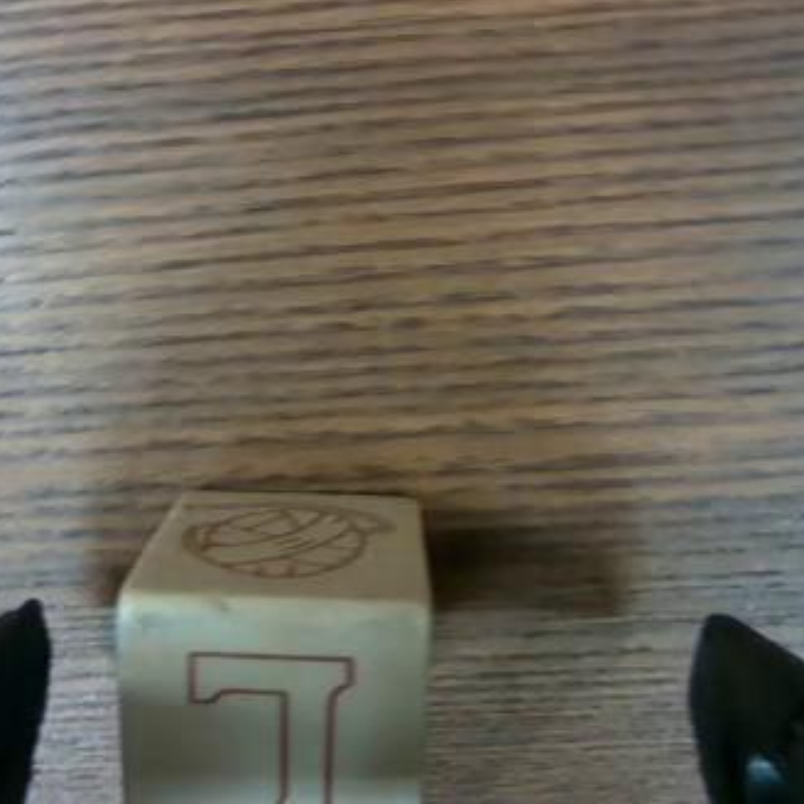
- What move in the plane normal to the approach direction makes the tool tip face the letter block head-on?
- Left: 0.9 cm and up: 1.8 cm.
